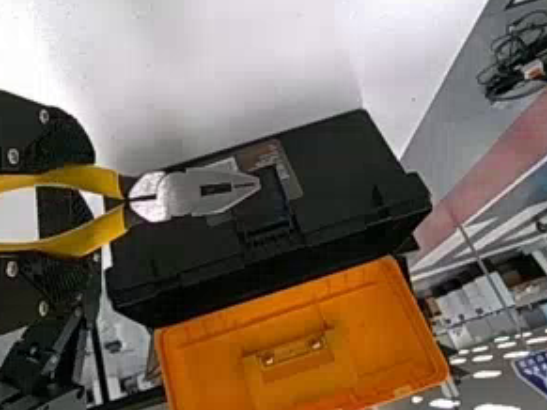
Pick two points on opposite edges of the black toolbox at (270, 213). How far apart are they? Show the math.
Physical size ≈ 32.6 cm
Edges: (114, 263), (404, 172)
Size in pixels = √((404 - 114)² + (263 - 172)²) = 304 px
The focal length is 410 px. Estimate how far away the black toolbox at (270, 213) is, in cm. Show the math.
Distance = focal length × physical size / size in pixels = 410 × 32.6 / 304 = 44.0 cm
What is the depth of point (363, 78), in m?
0.436
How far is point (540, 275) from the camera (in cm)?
784.0
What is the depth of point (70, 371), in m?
0.243
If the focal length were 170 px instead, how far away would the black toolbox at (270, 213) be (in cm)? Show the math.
Distance = focal length × physical size / size in pixels = 170 × 32.6 / 304 = 18.2 cm
